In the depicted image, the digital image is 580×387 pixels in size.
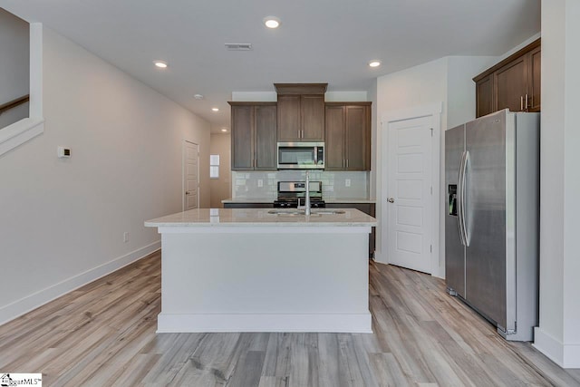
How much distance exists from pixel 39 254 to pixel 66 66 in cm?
190

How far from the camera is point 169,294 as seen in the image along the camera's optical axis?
234 centimetres

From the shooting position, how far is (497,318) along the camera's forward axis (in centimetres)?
228

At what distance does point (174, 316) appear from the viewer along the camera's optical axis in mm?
2314

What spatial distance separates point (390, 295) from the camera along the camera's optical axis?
3057mm

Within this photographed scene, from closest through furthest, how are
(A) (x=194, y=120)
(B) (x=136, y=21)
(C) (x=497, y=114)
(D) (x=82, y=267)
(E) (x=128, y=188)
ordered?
(C) (x=497, y=114), (B) (x=136, y=21), (D) (x=82, y=267), (E) (x=128, y=188), (A) (x=194, y=120)

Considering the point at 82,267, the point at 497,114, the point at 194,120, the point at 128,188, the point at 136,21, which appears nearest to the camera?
the point at 497,114

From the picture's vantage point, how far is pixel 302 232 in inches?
91.7

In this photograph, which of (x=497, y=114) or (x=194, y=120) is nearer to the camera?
(x=497, y=114)

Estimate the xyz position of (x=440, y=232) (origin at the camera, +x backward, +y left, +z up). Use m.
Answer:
(-3.65, -1.81, -0.47)

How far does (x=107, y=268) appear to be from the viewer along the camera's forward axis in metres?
3.74

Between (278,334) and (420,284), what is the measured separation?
1925mm

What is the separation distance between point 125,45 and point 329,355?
11.8 ft

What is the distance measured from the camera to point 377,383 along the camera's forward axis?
67.4 inches

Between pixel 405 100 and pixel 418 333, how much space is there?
2921 mm

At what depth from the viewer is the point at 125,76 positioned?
414cm

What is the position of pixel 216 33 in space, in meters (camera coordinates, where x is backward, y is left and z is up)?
(-2.99, 0.73, 1.58)

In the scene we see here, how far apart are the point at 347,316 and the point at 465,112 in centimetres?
282

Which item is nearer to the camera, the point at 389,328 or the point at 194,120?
the point at 389,328

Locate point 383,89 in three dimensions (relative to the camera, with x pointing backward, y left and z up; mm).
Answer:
(-4266, -1317, 1463)

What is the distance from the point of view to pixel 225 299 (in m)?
2.34

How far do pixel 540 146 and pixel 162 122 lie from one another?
200 inches

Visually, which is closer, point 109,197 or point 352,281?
point 352,281
